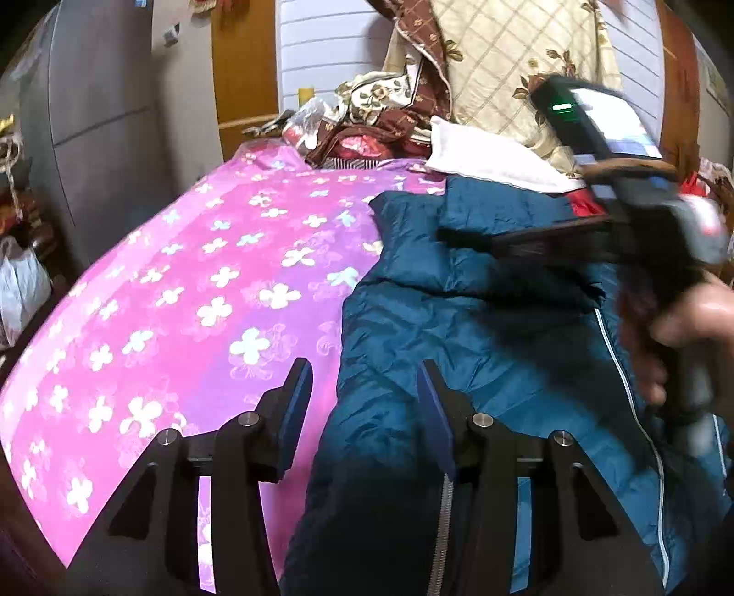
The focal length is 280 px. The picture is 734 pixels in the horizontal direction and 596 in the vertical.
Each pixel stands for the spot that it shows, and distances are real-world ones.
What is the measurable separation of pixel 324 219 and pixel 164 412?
1.102ft

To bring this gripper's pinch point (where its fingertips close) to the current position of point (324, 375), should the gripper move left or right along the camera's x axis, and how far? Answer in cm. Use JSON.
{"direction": "left", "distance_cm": 2.9}

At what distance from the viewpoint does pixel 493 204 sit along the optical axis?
0.250 metres

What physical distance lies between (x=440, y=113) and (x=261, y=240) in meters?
0.754

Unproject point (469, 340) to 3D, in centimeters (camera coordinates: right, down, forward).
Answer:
(7.7, 3.0, 19.3)

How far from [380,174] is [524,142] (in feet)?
1.877

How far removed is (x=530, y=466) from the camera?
0.063 metres

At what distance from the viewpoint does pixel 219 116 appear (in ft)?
3.125

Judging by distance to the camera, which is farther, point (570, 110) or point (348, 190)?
point (348, 190)

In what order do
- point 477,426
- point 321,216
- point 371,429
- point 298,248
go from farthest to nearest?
point 321,216 > point 298,248 > point 371,429 > point 477,426

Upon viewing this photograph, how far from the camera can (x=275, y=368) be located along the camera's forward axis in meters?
0.211

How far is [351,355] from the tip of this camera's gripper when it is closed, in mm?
58

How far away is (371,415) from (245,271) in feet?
0.776

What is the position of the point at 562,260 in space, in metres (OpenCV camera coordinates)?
(0.093, -0.018, 0.107)

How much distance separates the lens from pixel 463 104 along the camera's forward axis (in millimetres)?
730

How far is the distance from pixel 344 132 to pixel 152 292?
0.672 metres

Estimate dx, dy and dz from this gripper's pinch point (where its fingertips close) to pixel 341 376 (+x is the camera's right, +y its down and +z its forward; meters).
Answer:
(-0.015, 0.017, 0.054)

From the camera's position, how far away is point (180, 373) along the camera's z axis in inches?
7.90

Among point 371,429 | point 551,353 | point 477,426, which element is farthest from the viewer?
point 551,353

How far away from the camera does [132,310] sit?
260mm

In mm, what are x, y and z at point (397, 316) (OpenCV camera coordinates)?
(25, 12, 209)

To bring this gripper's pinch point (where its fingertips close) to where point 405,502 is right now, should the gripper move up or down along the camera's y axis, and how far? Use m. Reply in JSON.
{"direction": "down", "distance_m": 0.070}

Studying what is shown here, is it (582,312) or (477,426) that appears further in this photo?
(582,312)

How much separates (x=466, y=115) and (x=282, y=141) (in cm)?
61.5

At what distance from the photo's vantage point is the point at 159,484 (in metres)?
0.047

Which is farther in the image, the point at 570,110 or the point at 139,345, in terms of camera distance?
the point at 139,345

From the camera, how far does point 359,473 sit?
0.428 ft
